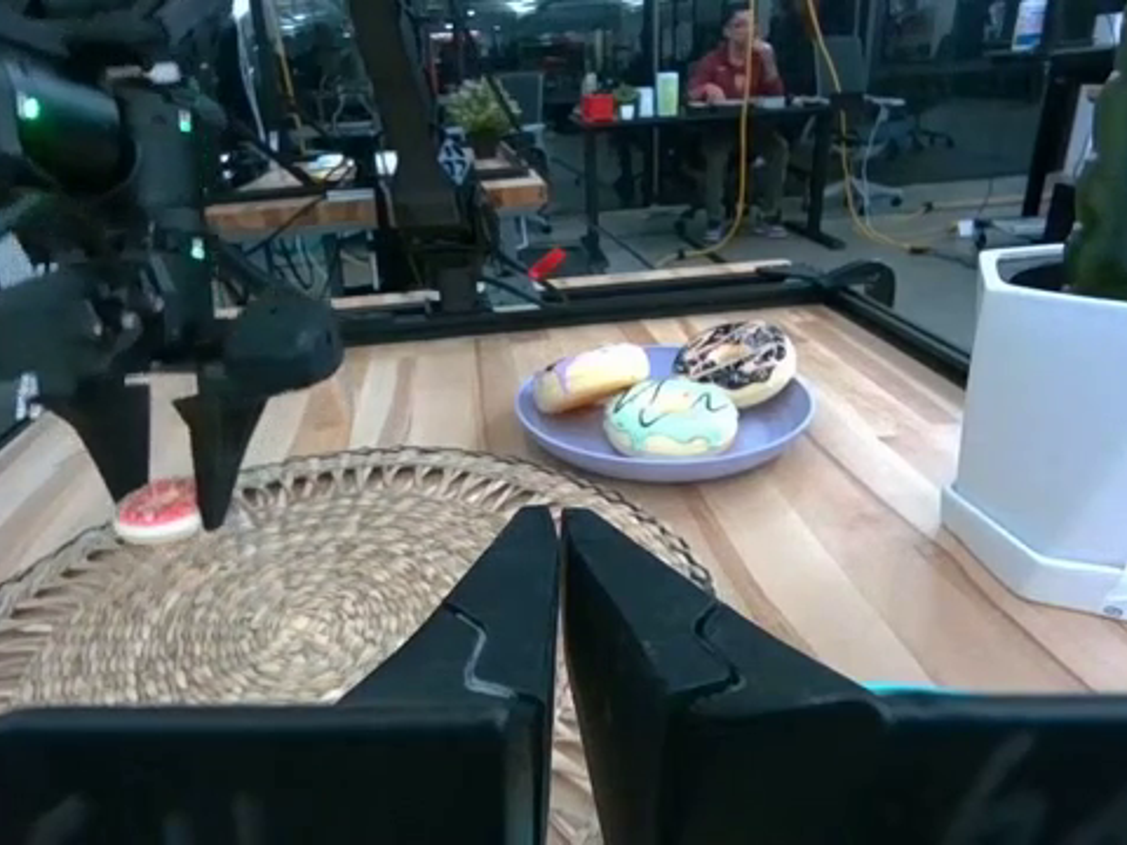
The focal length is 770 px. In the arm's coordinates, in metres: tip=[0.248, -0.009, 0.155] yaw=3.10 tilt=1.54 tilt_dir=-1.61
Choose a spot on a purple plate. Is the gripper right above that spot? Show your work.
Purple plate: pixel (571, 433)
Going straight down, the gripper lands: below the image
Error right in the image ~ 0.021 m
Error up in the image ~ 0.376 m
Image right, in the arm's axes = (cos(yaw), sin(yaw)) = (cos(3.10), sin(3.10)) = (-0.999, 0.042)
Image up, in the arm's axes = (-sin(yaw), cos(yaw)) = (-0.042, -0.999)
Move = error right * image right + error up * image up = 0.021 * (-0.999, 0.042) + 0.376 * (-0.042, -0.999) = (-0.037, -0.375) m
Target = tip + move = (0.248, -0.009) + (-0.037, -0.375) = (0.211, -0.384) m
Length of the move = sqrt((-0.037)**2 + (-0.375)**2) = 0.377 m
Lined up (within 0.02 m)? 0.377 >= 0.02, so no
